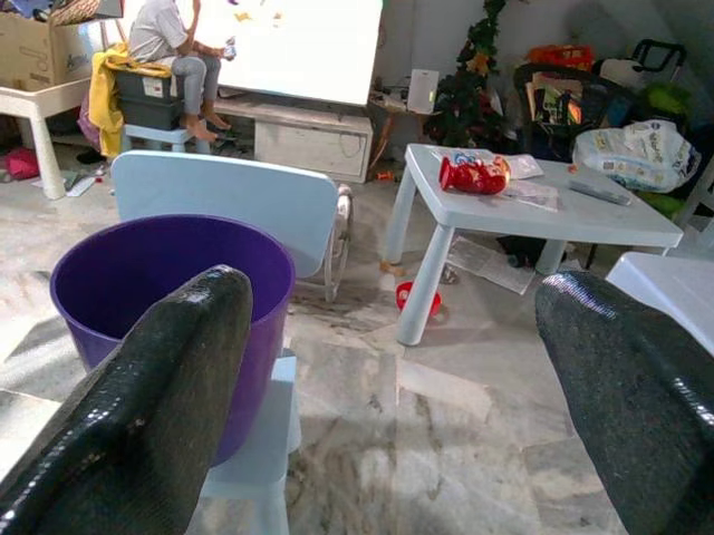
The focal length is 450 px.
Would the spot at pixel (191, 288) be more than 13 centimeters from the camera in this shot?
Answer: No
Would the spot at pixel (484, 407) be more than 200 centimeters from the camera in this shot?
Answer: No
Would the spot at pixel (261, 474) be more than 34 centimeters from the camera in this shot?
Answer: Yes
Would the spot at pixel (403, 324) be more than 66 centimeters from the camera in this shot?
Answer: Yes
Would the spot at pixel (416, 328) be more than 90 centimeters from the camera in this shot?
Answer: Yes
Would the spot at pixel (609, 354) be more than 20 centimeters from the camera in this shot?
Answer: No
